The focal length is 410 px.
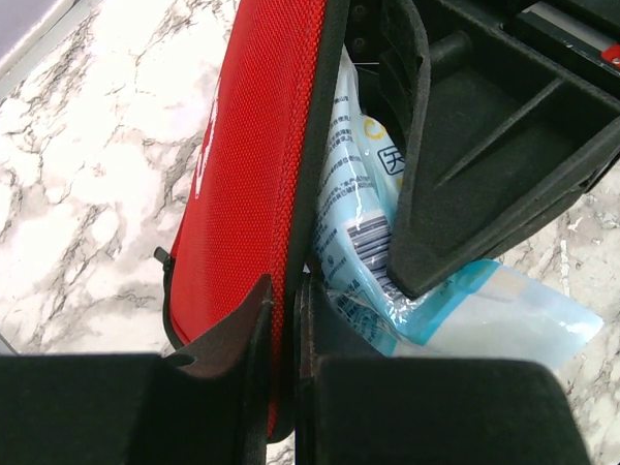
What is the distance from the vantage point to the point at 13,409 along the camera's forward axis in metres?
0.031

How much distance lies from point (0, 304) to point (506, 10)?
0.504 m

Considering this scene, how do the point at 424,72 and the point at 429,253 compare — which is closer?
the point at 429,253

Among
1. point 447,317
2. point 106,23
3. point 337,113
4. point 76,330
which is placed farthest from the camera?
point 106,23

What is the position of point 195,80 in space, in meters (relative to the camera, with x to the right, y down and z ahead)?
(-0.121, -0.161, 0.426)

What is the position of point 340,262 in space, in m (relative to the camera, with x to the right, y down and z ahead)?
(0.010, 0.010, 0.127)

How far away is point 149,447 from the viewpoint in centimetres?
3.4

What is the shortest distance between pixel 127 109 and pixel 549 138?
16.40 inches

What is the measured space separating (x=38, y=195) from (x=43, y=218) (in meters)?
0.025

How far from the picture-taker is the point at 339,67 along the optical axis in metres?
0.130

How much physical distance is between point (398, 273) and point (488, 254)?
0.033 metres

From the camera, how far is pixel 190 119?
1.387 ft

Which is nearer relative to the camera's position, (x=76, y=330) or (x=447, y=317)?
(x=447, y=317)

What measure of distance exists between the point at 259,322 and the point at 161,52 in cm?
42.3

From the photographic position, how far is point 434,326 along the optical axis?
11.1cm

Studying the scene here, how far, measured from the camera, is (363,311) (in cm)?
13.0

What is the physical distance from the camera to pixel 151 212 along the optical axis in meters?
0.417

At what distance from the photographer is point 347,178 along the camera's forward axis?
0.411ft

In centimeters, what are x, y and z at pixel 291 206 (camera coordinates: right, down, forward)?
(-0.6, -0.8, 12.9)

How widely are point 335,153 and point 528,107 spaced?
2.37 inches

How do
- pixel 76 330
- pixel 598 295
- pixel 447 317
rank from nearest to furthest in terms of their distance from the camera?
pixel 447 317
pixel 598 295
pixel 76 330

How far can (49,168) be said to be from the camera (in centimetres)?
42.7

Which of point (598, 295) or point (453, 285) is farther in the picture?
point (598, 295)
